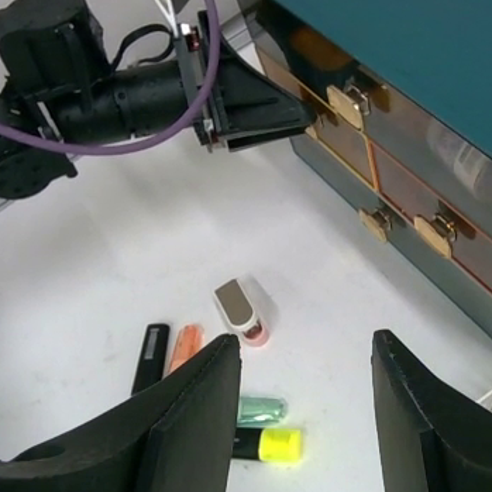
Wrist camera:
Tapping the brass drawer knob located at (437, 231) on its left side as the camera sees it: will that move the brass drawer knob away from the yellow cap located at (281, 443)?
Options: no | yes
yes
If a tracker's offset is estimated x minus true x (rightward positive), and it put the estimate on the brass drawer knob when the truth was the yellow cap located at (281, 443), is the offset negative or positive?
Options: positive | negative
positive
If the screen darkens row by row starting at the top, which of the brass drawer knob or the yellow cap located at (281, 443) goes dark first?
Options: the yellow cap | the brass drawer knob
the brass drawer knob
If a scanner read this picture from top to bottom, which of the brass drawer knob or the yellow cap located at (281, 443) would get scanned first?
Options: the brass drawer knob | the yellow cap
the brass drawer knob
